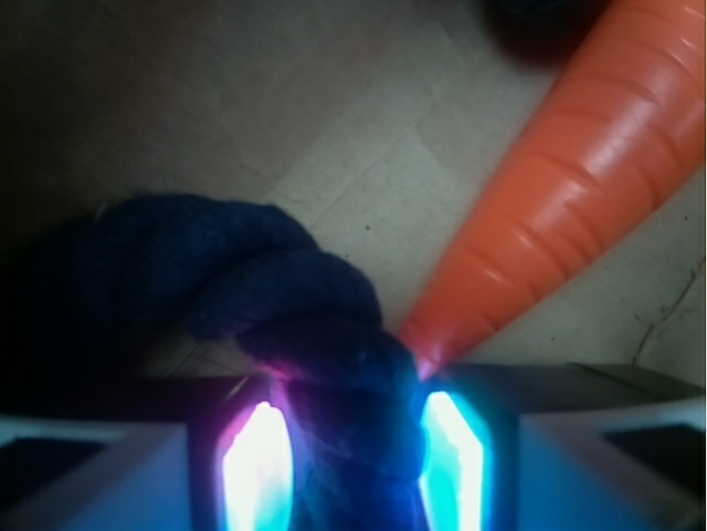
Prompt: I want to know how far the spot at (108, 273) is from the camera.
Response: The spot at (108, 273) appears at a camera distance of 6.6 cm.

